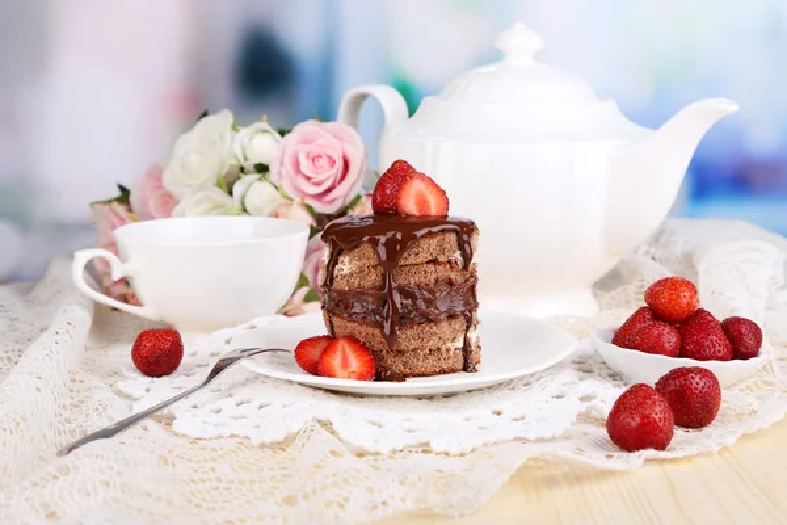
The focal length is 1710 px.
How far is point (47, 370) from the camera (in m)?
0.83
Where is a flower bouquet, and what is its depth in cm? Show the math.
Pixel: (245, 188)
Edge pixels: (93, 211), (363, 169)
Size in pixels = √((363 - 93)² + (211 - 169)²) = 273 px
Actual size ≈ 16.0 cm
Depth = focal length × actual size / size in pixels = 1710 × 16.0 / 273 = 100.2 cm
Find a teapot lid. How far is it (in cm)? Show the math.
Pixel: (524, 101)
Edge pixels: (426, 99), (647, 130)
Size in pixels = √((647 - 426)² + (130 - 99)²) = 223 px
Actual size ≈ 12.6 cm
Depth = focal length × actual size / size in pixels = 1710 × 12.6 / 223 = 96.6 cm
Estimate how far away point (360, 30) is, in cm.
129.0
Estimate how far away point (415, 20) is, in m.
1.29
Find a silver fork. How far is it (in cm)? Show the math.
Pixel: (165, 403)
Edge pixels: (58, 456), (281, 348)
Size in pixels = √((281 - 58)² + (456 - 348)²) = 248 px
Actual size ≈ 11.9 cm
Depth = focal length × actual size / size in pixels = 1710 × 11.9 / 248 = 82.1 cm
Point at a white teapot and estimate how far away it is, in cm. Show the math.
Pixel: (539, 169)
Edge pixels: (346, 95), (661, 217)
Size in pixels = √((661 - 346)² + (217 - 95)²) = 338 px
Actual size ≈ 19.0 cm
Depth = focal length × actual size / size in pixels = 1710 × 19.0 / 338 = 96.1 cm
